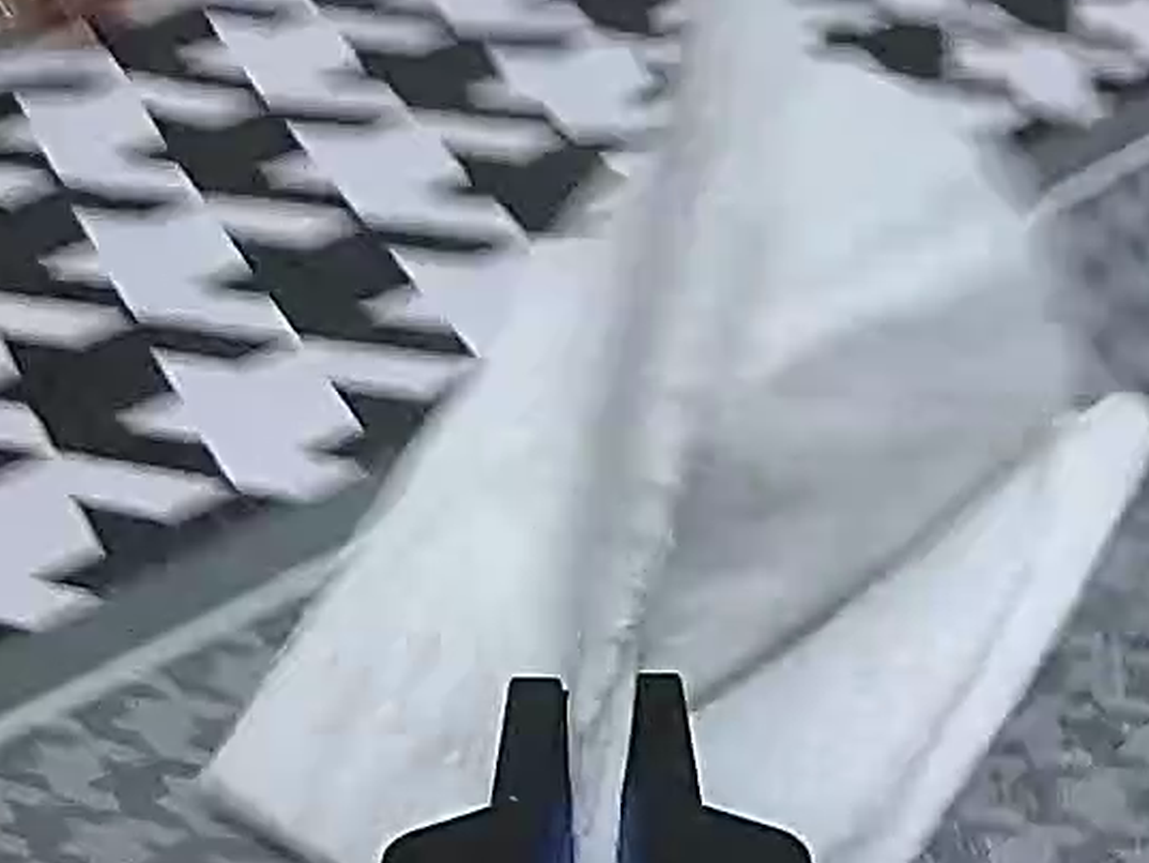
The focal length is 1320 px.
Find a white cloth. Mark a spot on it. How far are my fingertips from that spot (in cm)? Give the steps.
Where the fingertips would meet: at (584, 718), depth ≈ 13.1 cm
White cloth: at (773, 435), depth ≈ 13.4 cm
Ahead = object depth - fingertip depth = 13.4 - 13.1 = 0.3 cm
Right of the fingertips ≈ 1.9 cm
Down from the fingertips ≈ -2.9 cm
Total distance = √(ahead² + right² + down²) = √(0.3² + 1.9² + (-2.9)²) = 3.5 cm
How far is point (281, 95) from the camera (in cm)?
20.6
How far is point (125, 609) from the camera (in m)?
0.14
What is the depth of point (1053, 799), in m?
0.13
